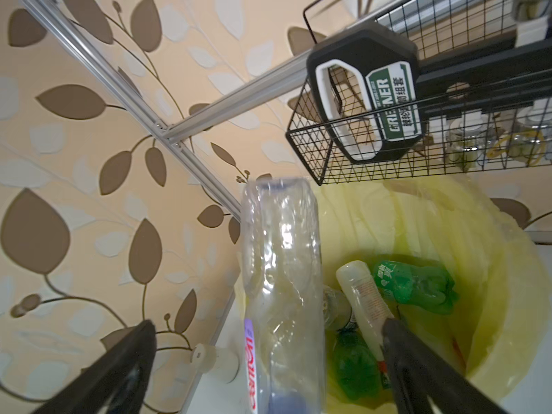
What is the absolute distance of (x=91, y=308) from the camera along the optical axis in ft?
1.63

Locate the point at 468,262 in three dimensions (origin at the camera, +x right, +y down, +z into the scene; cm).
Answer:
(22.3, 6.0, 27.8)

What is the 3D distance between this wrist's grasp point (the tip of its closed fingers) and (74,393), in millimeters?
60

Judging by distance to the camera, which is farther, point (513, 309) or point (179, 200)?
point (179, 200)

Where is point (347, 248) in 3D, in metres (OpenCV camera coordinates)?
(0.132, 0.070, 0.433)

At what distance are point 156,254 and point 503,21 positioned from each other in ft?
2.38

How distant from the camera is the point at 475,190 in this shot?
8.37 inches

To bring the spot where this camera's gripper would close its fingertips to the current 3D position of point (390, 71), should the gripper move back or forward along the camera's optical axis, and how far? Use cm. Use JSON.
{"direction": "forward", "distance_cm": 8.0}

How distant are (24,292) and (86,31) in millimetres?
501

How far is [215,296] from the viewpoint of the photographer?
0.74m

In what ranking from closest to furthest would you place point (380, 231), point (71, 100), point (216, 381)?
1. point (380, 231)
2. point (71, 100)
3. point (216, 381)

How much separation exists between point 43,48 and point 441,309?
0.84 meters

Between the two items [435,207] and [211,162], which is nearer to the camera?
[435,207]

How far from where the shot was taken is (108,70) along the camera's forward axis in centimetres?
51.4

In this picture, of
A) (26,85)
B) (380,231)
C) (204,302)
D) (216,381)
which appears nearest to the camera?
(380,231)

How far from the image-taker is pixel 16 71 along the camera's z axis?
418 millimetres

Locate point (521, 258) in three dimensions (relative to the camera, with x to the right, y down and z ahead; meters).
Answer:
(0.172, 0.034, 0.168)

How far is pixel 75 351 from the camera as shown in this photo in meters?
0.47

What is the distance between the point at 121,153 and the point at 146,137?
0.250 feet

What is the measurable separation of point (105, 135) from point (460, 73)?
64.4cm

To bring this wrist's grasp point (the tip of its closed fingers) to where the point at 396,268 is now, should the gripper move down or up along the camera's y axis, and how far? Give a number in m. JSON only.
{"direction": "down", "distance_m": 0.043}

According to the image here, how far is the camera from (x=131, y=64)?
19.33 inches

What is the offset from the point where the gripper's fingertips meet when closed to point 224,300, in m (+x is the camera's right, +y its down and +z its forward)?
(-0.166, 0.240, 0.670)

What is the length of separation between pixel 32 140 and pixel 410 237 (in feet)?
2.32

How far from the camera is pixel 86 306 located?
48.9 centimetres

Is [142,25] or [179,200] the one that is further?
[179,200]

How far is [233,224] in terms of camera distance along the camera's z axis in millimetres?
811
